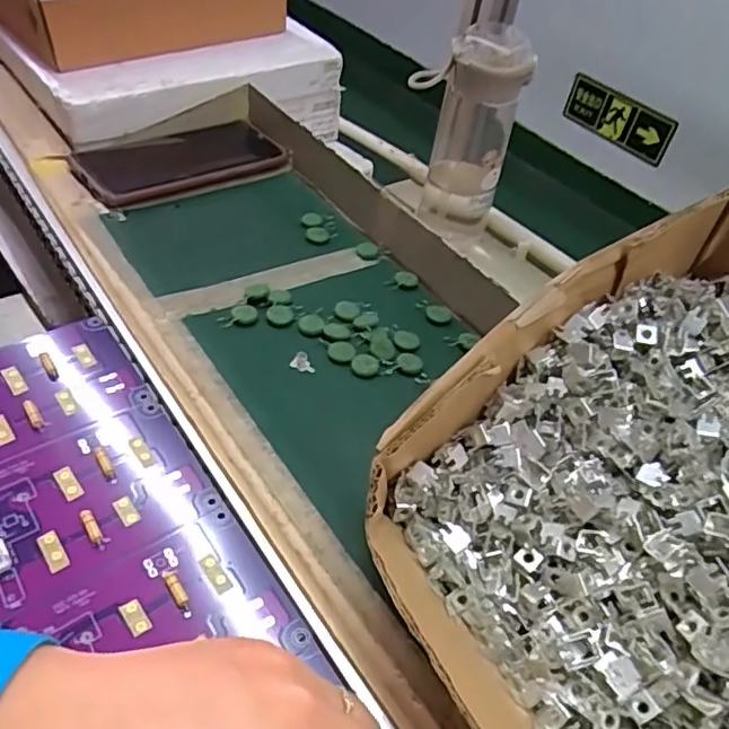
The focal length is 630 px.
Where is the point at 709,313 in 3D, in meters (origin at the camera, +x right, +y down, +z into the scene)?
(0.176, -0.026, 0.320)

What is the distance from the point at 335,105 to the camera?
692 millimetres

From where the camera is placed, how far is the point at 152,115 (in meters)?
0.560

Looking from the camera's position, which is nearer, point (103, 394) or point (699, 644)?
point (699, 644)

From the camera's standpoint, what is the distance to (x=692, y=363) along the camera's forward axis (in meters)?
0.317

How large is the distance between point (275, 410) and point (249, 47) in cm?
47.0

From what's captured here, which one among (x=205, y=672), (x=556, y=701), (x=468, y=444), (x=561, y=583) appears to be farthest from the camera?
(x=468, y=444)

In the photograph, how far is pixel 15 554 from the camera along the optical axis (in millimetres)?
295

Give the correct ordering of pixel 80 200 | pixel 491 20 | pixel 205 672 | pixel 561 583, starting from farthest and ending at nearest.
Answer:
pixel 491 20 → pixel 80 200 → pixel 561 583 → pixel 205 672

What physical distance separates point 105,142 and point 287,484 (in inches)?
16.22

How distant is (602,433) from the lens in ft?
0.982

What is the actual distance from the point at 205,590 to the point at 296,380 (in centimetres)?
13.5

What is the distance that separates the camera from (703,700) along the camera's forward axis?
0.238 m

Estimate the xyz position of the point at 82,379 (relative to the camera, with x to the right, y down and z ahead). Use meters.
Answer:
(-0.167, 0.009, 0.372)

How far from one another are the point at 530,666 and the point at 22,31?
736mm

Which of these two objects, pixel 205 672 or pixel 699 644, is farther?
pixel 699 644

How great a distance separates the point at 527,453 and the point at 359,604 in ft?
0.342

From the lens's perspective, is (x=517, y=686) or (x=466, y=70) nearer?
(x=517, y=686)

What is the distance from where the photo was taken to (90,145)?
22.40 inches

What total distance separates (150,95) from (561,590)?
52.1 cm

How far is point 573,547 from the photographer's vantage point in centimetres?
28.1

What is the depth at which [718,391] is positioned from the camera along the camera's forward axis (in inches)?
11.97

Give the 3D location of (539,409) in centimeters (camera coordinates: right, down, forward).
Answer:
(8.5, 2.2, 30.4)
